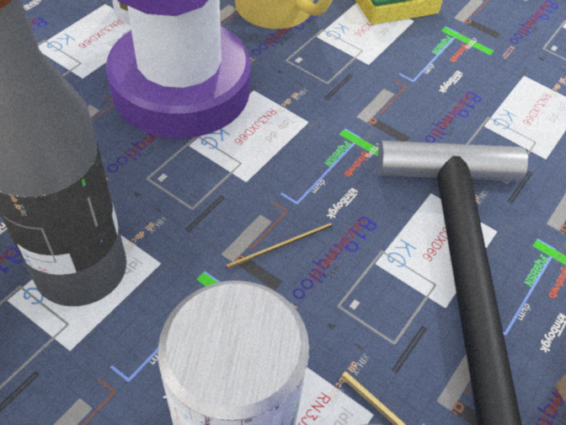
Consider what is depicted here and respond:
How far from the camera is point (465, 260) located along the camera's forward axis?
441mm

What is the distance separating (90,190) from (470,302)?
24.1cm

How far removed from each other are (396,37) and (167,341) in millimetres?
416

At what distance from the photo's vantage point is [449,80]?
1.905ft

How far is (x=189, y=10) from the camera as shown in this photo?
434mm

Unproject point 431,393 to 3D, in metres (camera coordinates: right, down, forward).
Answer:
(0.092, 0.112, 0.410)

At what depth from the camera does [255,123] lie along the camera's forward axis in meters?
0.538

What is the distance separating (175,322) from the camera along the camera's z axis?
0.297 metres

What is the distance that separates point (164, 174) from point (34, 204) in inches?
6.38

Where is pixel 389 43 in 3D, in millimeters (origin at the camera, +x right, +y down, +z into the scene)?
(97, -154, 606)

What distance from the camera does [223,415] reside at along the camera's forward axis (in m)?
0.276

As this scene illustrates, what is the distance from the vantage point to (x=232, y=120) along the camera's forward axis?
1.739 feet

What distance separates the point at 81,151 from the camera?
0.340m

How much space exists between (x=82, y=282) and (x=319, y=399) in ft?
0.529

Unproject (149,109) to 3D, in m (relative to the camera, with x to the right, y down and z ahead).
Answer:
(-0.098, -0.076, 0.498)

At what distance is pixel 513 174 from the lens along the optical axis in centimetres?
49.9

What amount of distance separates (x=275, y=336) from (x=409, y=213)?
22.6 centimetres
